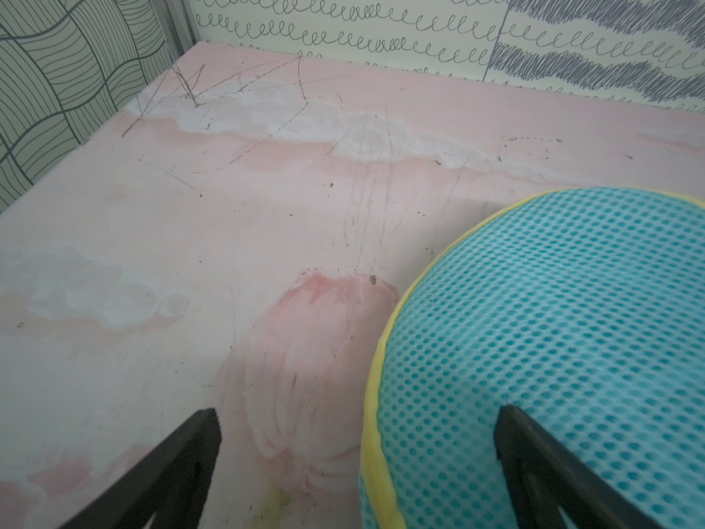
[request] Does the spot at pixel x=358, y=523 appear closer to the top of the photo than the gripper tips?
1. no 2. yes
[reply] 1
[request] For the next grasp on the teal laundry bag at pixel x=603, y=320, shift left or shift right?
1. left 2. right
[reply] 2
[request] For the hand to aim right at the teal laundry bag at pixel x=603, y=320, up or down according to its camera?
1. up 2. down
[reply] 1
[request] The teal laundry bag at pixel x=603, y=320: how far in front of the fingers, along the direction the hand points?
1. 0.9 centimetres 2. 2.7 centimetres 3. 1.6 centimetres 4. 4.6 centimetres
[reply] 2
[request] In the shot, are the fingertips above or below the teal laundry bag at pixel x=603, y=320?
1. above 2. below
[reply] 2
